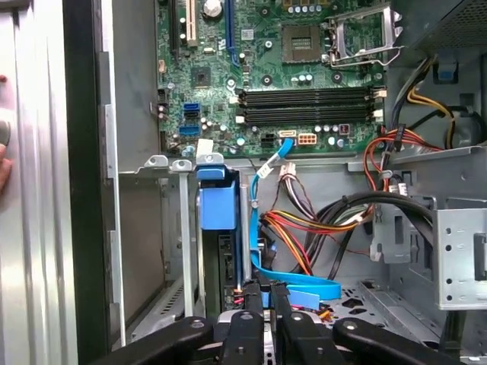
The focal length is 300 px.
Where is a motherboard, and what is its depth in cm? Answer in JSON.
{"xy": [247, 79], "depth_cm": 33.2}
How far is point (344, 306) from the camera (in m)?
0.290
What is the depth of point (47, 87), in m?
0.362
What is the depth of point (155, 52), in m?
0.338
